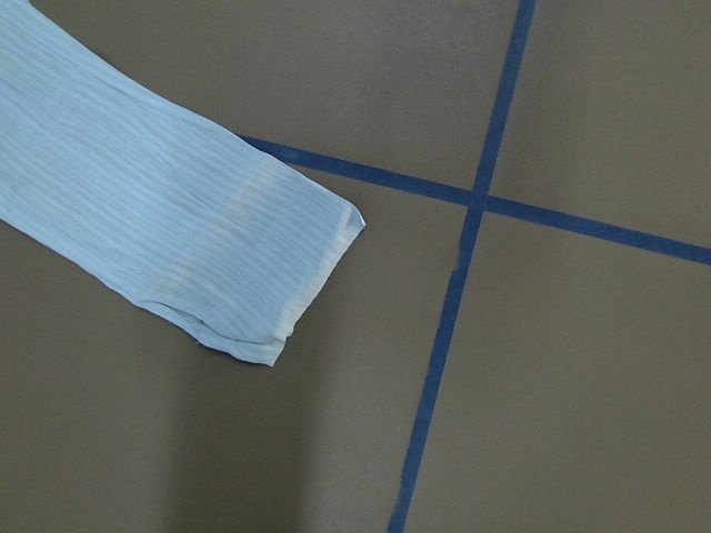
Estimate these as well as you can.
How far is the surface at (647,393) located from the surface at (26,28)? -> 458 mm
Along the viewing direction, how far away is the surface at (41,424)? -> 329 mm
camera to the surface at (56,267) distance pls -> 330 mm
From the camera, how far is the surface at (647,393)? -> 322 mm
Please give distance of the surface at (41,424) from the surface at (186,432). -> 94 mm
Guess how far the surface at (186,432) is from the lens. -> 328 mm
